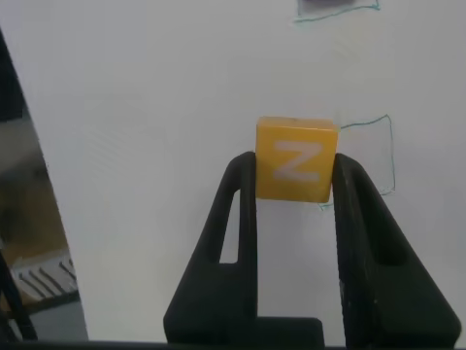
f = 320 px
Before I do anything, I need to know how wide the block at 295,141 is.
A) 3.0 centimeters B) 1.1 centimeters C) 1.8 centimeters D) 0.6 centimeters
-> A
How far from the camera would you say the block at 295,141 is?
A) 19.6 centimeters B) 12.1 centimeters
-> B
